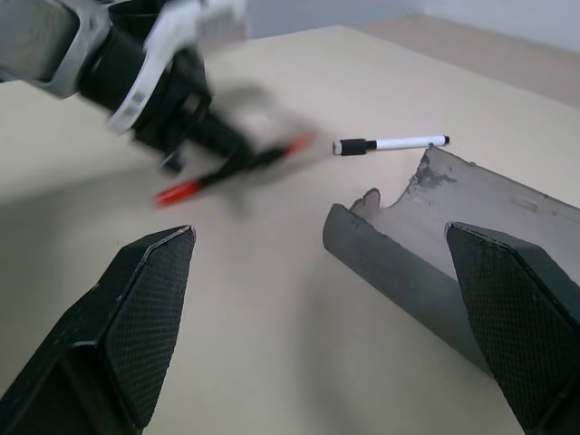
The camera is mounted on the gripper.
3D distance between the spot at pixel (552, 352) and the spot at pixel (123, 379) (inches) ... 2.9
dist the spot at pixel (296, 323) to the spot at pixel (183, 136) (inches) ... 5.5
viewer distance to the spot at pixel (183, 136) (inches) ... 9.4
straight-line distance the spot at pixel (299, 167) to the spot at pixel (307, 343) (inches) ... 6.4
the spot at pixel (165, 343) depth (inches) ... 3.1
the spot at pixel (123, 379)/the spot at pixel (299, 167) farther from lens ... spot at pixel (299, 167)
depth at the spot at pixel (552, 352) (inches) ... 2.4
